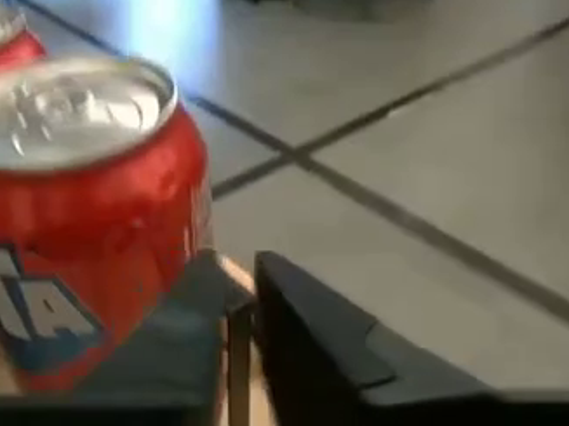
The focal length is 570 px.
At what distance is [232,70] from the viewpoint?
2.68 meters

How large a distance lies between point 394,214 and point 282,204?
35.4 cm

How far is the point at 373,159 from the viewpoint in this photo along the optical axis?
6.934ft

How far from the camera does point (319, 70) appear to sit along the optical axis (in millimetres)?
2671

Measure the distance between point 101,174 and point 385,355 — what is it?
0.07 meters

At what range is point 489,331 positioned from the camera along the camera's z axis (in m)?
1.52

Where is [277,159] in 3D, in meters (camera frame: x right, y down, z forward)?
(-0.033, -0.201, 2.098)

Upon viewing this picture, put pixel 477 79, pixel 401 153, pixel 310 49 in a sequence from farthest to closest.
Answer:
pixel 310 49 > pixel 477 79 > pixel 401 153

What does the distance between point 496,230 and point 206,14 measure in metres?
2.18

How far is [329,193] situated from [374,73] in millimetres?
942

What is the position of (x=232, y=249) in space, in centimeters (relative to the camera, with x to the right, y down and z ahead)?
(-16.4, 10.9, 172.1)

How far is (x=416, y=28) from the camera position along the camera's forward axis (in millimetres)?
3062

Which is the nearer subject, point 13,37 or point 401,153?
point 13,37

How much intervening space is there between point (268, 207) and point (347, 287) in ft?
1.36

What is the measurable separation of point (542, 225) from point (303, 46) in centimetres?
153.7

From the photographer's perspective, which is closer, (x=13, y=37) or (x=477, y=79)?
(x=13, y=37)

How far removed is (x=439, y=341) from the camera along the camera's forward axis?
1.49 m

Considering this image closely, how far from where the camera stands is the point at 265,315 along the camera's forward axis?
97 mm

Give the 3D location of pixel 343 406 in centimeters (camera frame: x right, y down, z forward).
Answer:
(0.6, 2.1, 6.6)

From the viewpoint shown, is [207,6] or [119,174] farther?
[207,6]

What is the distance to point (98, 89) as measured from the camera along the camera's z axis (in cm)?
13.1

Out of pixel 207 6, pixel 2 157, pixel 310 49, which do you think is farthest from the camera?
pixel 207 6

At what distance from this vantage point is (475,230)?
5.992ft
